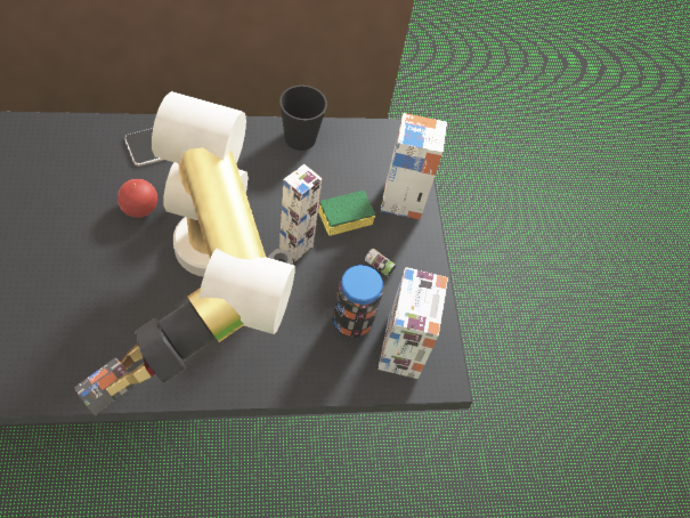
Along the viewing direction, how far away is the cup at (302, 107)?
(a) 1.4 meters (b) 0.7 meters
a

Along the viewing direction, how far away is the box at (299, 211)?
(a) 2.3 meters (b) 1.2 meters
b

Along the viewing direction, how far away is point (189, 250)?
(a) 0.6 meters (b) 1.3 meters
b

